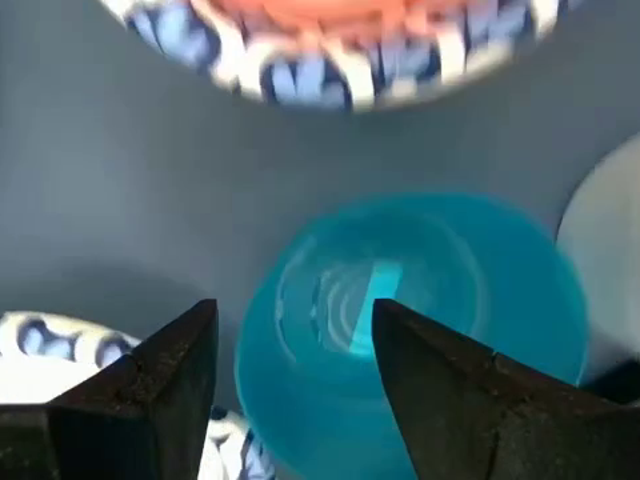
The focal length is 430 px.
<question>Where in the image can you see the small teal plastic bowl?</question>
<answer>x=443, y=274</answer>
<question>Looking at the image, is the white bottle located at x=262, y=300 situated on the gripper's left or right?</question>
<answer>I can't answer that: there isn't a white bottle in the photo.</answer>
